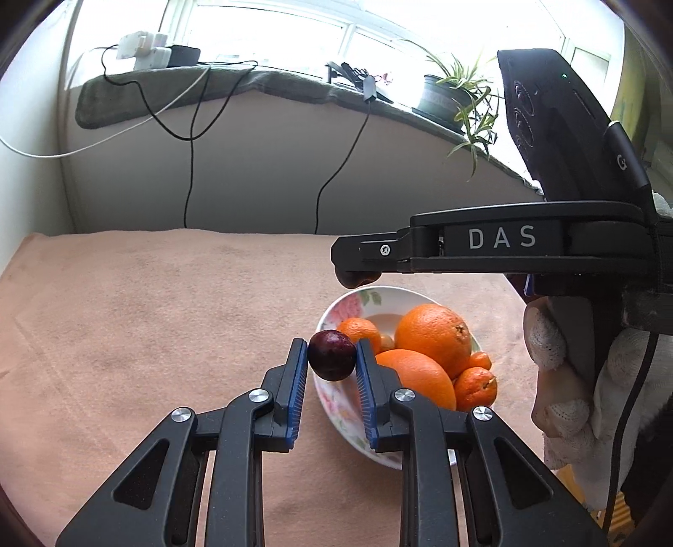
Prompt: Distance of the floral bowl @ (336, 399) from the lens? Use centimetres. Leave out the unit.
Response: 16.8

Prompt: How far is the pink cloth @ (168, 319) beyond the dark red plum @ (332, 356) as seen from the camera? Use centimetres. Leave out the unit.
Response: 8.6

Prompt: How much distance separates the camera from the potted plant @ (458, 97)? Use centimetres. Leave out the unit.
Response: 38.4

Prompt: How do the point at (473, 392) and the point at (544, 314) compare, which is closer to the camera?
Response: point at (544, 314)

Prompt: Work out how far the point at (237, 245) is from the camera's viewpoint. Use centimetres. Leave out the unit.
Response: 28.6

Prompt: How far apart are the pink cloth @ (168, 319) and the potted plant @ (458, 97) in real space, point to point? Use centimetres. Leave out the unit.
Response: 60.5

